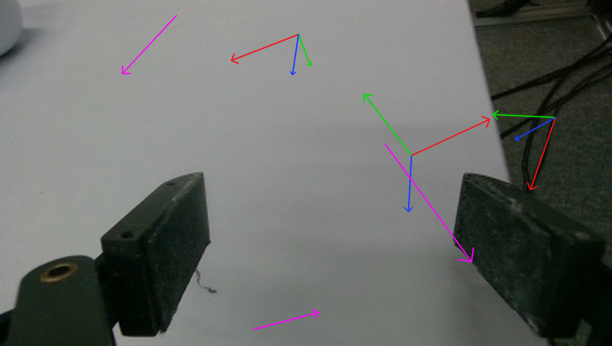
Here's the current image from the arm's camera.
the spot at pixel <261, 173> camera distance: 14.5 cm.
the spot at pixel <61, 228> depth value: 15.4 cm.
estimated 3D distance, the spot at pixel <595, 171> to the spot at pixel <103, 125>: 98.6 cm.
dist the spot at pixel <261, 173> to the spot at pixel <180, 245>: 7.0 cm.
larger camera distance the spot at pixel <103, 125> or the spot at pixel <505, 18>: The spot at pixel <505, 18>.
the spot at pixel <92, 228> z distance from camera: 15.0 cm.
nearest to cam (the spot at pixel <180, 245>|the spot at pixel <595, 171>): The spot at pixel <180, 245>.
